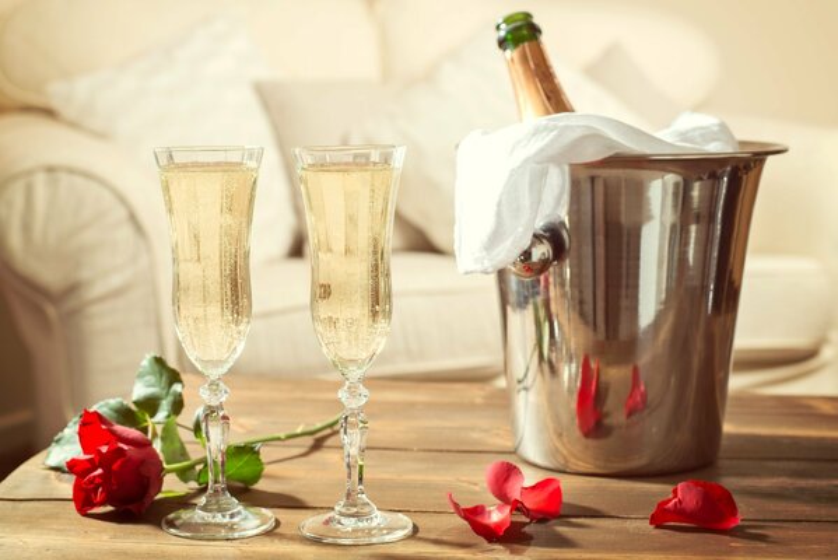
real length of the tall champagne glass @ column 353, row 308	0.23 meters
the stainless steel ice bucket @ column 630, row 314 z-depth	1.26 meters
real distance the tall champagne glass @ column 353, row 308 to the stainless steel ice bucket @ column 630, row 314	0.20 meters
physical length of the stainless steel ice bucket @ column 630, row 314	0.21 meters
